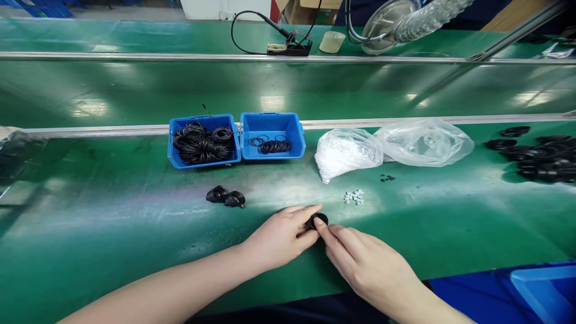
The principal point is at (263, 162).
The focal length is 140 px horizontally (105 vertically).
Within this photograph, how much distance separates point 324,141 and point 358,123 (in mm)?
194

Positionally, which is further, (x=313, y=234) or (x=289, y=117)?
(x=289, y=117)

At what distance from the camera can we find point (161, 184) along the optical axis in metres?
0.280

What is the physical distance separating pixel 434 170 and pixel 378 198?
19.4cm

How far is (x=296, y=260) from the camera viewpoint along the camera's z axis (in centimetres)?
22.2

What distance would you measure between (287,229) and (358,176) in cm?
22.7

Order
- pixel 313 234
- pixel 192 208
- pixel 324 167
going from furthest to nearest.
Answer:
1. pixel 324 167
2. pixel 192 208
3. pixel 313 234

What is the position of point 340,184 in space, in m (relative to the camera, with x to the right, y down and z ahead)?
(0.161, 0.060, 0.297)

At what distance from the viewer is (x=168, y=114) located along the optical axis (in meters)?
1.353

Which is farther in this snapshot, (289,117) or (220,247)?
(289,117)

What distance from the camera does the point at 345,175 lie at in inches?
12.18

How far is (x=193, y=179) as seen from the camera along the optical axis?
28.9 cm

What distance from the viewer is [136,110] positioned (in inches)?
54.69

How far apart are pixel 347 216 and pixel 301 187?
0.342 feet

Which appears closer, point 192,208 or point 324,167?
point 192,208

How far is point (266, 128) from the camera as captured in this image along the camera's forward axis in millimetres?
340

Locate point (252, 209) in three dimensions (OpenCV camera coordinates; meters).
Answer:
(-0.019, 0.114, 0.262)

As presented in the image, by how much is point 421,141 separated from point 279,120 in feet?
1.119

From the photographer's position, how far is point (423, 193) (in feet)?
0.982

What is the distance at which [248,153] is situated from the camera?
0.320 m

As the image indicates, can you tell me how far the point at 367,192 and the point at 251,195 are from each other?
0.772 ft

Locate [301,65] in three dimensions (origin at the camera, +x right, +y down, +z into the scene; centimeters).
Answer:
(15.6, -52.7, 58.5)

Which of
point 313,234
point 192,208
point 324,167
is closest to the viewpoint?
point 313,234
